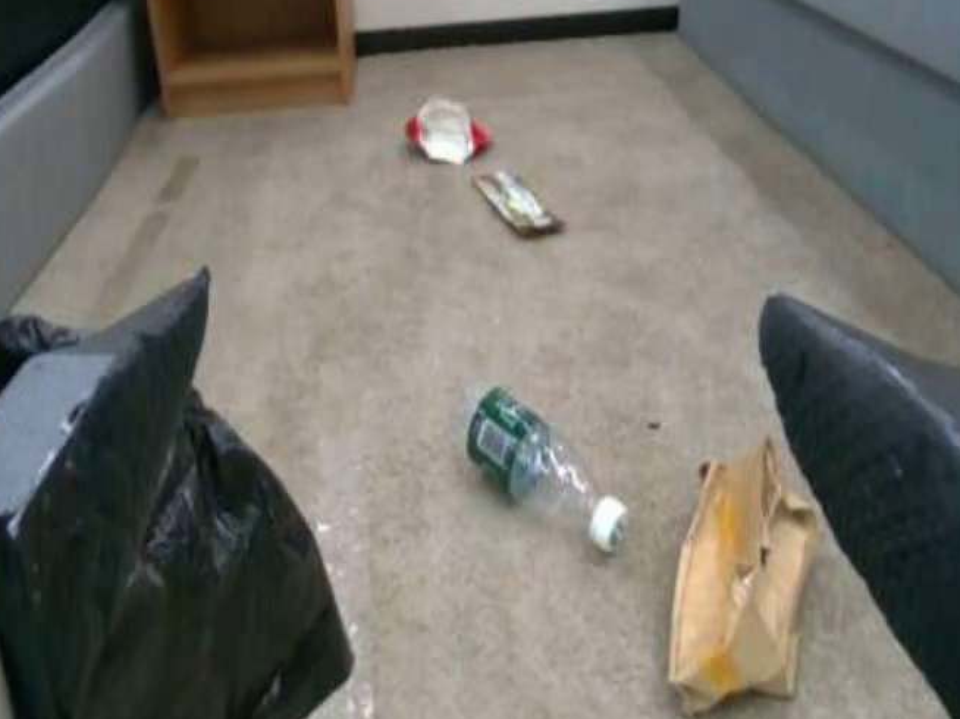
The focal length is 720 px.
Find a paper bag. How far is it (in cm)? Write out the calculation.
Location: (744, 564)
Opposite edges: (679, 568), (804, 586)
Span in the image = sqrt((804 - 679)**2 + (586 - 568)**2) = 126 px
Real span ~ 9.9 cm
Depth = focal length * real span / span in the image = 720 * 9.9 / 126 = 56.6 cm
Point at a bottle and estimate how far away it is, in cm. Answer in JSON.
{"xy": [524, 458], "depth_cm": 63.3}
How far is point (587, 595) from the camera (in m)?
0.583
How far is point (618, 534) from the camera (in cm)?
59.6
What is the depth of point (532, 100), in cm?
151.4
